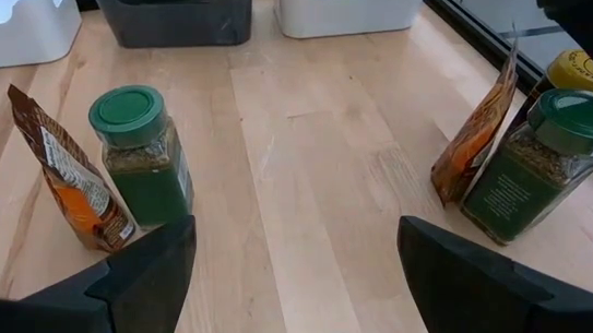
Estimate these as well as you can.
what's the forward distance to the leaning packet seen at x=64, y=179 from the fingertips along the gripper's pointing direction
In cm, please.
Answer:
9 centimetres.
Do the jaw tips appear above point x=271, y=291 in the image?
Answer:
Yes.
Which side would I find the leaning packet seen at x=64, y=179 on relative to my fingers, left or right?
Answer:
Left.
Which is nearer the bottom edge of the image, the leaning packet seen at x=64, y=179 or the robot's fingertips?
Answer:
The robot's fingertips.
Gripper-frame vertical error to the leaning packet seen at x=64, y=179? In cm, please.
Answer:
2 centimetres down.
